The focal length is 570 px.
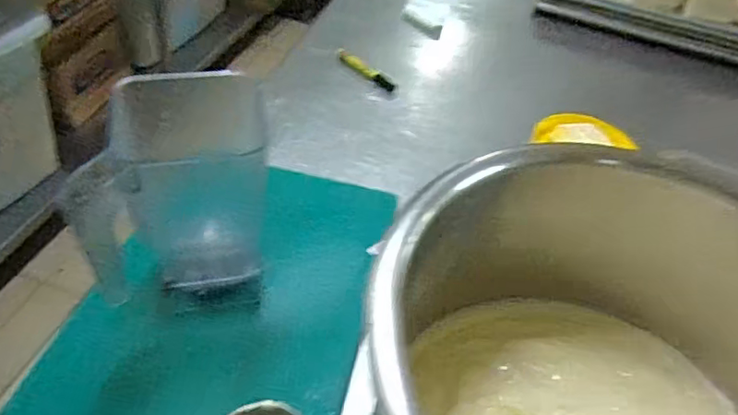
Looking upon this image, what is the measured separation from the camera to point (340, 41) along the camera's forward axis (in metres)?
1.268

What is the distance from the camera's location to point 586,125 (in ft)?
3.091

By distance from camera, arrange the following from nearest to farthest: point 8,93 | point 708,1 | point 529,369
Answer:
point 529,369, point 708,1, point 8,93

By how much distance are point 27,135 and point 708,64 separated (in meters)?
1.724

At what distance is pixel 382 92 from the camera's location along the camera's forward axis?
3.327 ft

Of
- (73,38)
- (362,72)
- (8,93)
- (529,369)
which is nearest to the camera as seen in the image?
(529,369)

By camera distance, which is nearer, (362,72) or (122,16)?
(362,72)

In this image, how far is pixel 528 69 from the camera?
1.416 meters

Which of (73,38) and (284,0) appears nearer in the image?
(73,38)

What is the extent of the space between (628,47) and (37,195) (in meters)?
1.597

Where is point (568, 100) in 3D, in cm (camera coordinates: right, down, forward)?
(49.6, -26.5, 141.5)

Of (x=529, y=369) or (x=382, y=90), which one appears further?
(x=382, y=90)

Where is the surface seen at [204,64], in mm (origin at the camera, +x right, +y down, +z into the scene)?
(-680, -592, 2352)

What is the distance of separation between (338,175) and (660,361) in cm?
50.8

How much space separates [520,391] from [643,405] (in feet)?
0.320

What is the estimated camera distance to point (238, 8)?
2.426m

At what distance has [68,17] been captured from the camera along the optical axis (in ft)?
5.528

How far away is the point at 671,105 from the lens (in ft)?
4.382

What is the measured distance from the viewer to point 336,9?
124.8 cm

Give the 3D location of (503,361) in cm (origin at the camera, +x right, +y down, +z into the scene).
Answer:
(11.4, 13.1, 48.5)

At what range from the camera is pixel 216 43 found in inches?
93.85

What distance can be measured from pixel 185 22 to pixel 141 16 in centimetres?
25.9

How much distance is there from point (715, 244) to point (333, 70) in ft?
2.226
